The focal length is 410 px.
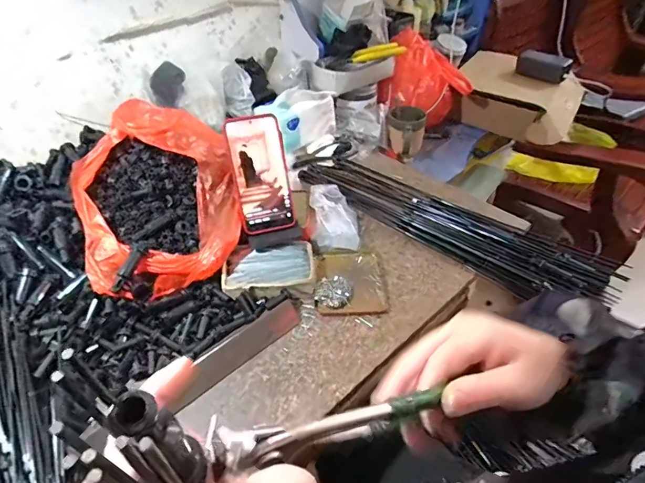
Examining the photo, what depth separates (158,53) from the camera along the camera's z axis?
2.617ft

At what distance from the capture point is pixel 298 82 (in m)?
0.934

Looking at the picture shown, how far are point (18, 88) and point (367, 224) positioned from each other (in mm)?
623

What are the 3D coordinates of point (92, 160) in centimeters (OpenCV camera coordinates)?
(-33.7, -11.9, 60.2)

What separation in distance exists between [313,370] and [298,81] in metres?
0.675

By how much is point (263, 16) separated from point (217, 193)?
51.6cm

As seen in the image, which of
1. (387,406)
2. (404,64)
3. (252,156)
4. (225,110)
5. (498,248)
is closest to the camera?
(387,406)

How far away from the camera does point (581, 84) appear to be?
114.3 cm

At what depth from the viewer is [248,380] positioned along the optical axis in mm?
498

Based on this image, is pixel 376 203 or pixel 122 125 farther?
pixel 376 203

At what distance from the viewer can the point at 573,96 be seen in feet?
3.678

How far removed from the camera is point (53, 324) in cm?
50.9

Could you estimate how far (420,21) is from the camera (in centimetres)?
119.2

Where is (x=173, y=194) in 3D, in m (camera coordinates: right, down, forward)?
(-0.221, -0.070, 0.609)

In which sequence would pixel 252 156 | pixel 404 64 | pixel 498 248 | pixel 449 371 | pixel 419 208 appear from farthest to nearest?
pixel 404 64, pixel 419 208, pixel 498 248, pixel 252 156, pixel 449 371

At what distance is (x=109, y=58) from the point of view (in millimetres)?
743

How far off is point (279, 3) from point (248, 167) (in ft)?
1.836

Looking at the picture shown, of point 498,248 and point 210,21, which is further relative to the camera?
point 210,21

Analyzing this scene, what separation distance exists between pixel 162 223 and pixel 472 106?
0.830m

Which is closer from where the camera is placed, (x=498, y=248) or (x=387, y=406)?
(x=387, y=406)

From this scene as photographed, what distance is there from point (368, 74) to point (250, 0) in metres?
0.302

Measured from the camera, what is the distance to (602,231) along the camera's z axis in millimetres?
1375

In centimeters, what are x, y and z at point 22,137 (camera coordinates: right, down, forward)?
(-52.1, -18.1, 71.5)
